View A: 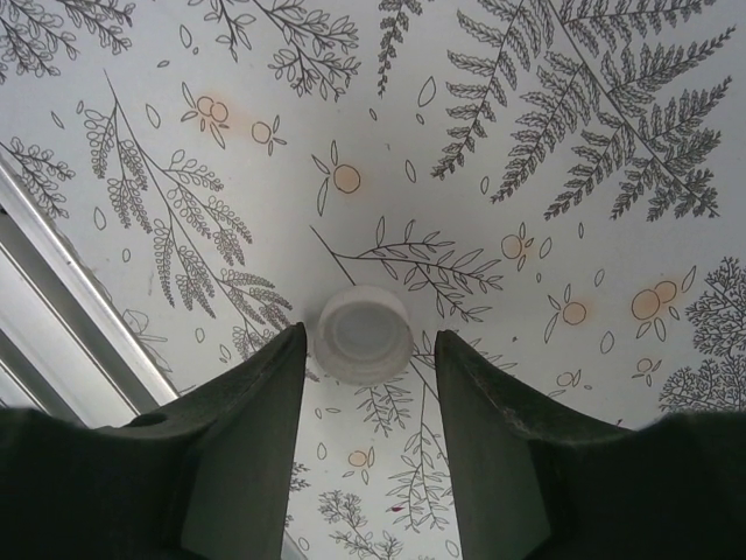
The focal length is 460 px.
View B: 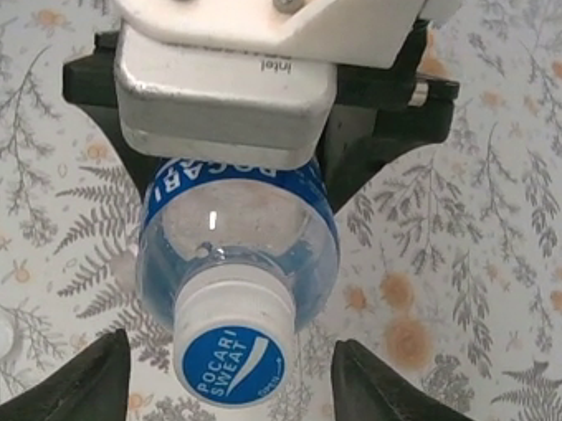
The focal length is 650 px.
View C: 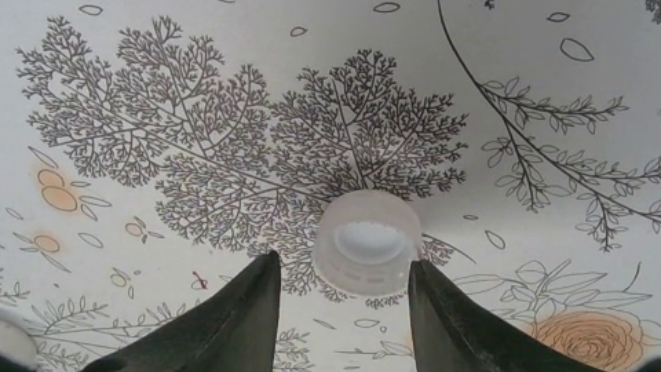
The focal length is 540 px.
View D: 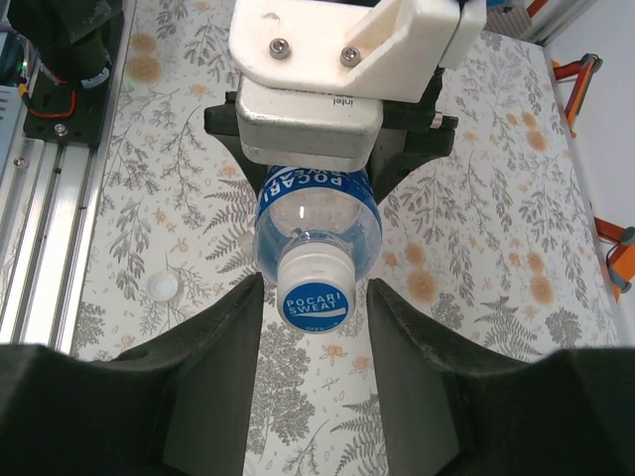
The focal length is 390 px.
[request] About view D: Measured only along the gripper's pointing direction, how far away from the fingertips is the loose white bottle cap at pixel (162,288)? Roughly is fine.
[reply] 13 centimetres.
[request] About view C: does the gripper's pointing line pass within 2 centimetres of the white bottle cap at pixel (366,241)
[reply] Yes.
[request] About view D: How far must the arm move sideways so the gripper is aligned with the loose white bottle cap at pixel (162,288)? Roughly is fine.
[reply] 16 centimetres left.
